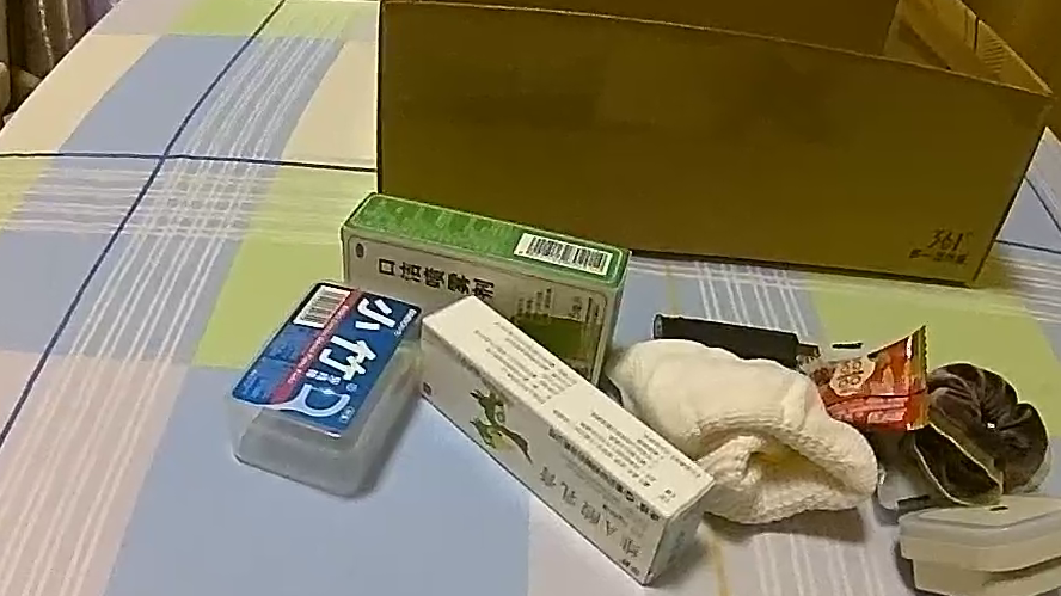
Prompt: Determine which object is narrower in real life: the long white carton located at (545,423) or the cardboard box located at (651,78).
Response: The long white carton

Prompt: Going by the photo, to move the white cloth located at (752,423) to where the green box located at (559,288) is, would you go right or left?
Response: Left

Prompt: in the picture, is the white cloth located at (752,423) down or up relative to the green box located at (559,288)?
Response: Down

